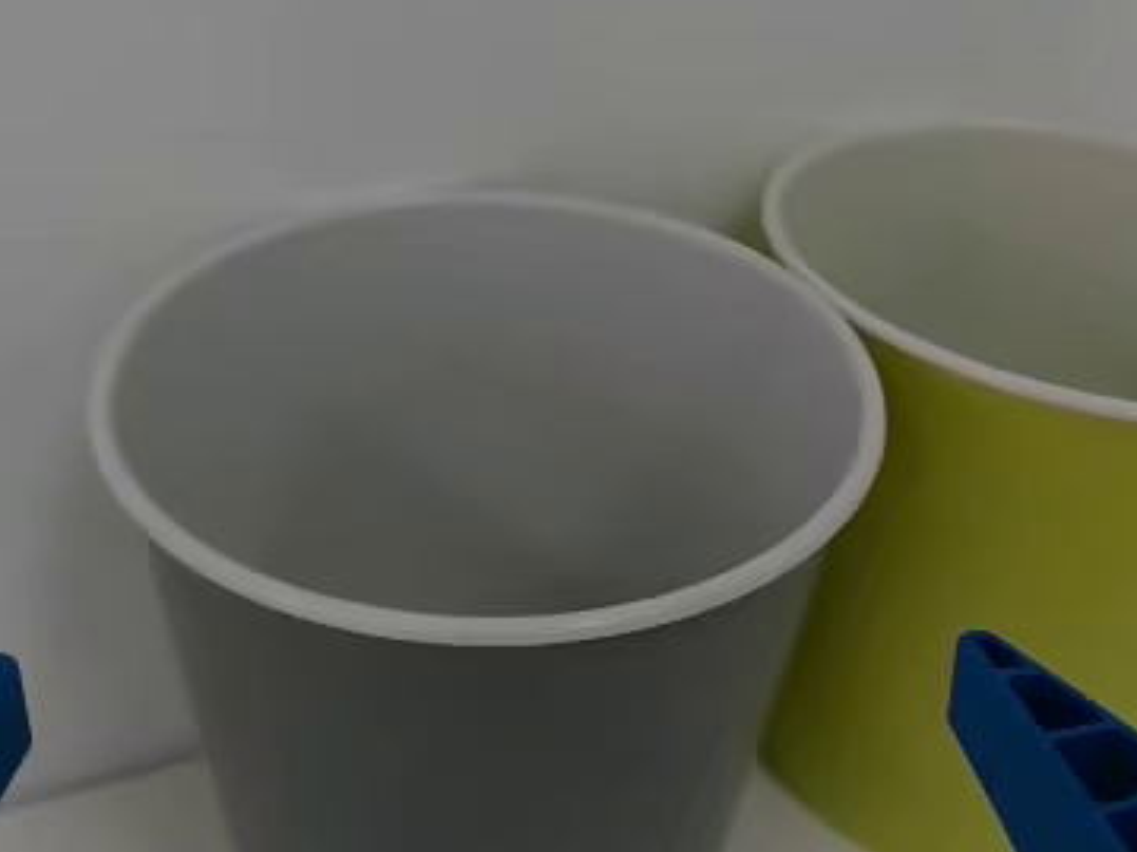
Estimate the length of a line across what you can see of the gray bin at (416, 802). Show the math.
Physical size ≈ 17.4 cm
Opposite edges: (113, 488), (748, 736)
Size in pixels = √((748 - 113)² + (736 - 488)²) = 682 px
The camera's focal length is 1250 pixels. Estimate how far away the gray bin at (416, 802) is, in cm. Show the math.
Distance from the camera = focal length × physical size / size in pixels = 1250 × 17.4 / 682 = 31.9 cm
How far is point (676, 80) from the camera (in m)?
0.441
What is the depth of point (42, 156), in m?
0.370
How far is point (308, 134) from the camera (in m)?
0.398
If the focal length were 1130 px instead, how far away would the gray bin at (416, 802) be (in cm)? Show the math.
Distance from the camera = focal length × physical size / size in pixels = 1130 × 17.4 / 682 = 28.8 cm
